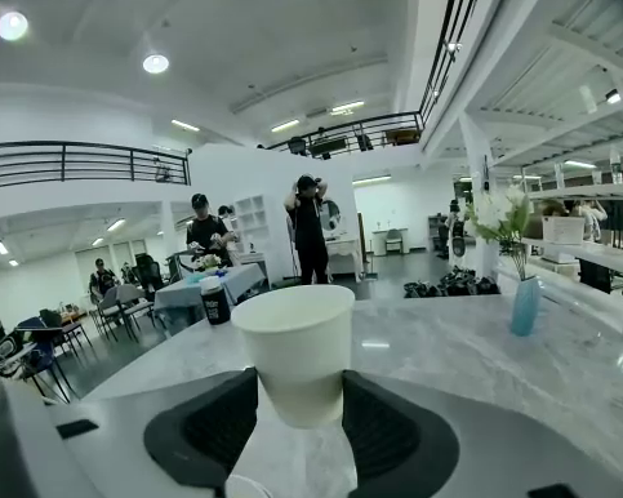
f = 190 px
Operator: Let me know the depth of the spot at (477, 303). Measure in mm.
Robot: 451 mm
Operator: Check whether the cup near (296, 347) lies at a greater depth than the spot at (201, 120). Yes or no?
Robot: no
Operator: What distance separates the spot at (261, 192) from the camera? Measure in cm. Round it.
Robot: 387 cm
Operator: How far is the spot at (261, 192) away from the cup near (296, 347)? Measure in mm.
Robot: 4104 mm
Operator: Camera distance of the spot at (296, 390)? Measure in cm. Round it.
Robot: 8 cm
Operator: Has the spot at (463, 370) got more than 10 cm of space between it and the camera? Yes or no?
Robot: yes
